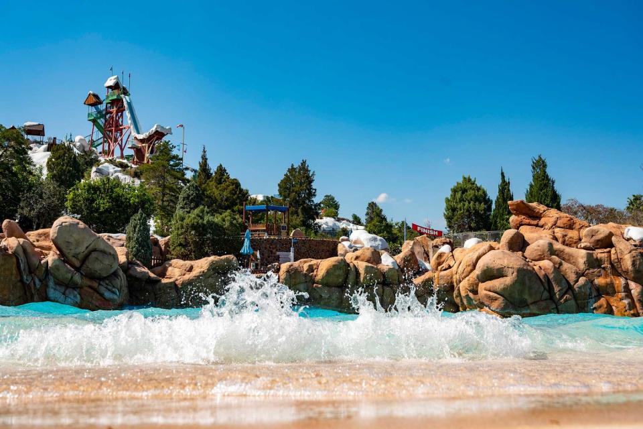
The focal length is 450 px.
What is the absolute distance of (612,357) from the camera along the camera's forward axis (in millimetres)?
5996

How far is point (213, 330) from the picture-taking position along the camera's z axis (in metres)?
5.54

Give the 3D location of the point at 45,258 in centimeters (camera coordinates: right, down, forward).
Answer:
(-891, 142, 1465)

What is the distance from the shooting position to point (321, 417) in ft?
9.46

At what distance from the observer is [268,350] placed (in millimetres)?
5355

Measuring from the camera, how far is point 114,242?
2125cm

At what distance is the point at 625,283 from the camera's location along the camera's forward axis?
48.8 feet

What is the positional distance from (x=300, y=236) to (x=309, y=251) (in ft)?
4.98

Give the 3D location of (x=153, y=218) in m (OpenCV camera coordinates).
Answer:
(-13.72, 0.30, 36.91)

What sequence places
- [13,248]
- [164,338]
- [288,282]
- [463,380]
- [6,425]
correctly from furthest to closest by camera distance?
1. [288,282]
2. [13,248]
3. [164,338]
4. [463,380]
5. [6,425]

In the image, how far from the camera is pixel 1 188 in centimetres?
2788

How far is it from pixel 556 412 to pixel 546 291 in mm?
12553

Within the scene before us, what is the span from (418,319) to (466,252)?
11.4 m

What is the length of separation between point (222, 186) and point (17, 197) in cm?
1621

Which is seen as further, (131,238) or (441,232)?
(441,232)

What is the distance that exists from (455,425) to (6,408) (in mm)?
2980

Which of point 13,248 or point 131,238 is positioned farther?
point 131,238

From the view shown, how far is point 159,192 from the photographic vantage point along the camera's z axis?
1416 inches

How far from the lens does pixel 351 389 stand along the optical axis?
3580 mm

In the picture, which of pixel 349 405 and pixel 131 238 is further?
pixel 131 238

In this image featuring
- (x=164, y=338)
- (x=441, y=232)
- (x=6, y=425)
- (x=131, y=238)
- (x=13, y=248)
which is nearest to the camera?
(x=6, y=425)

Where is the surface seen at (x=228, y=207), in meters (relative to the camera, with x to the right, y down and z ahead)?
(-8.46, -0.64, 41.03)

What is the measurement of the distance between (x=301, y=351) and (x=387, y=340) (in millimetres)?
1193
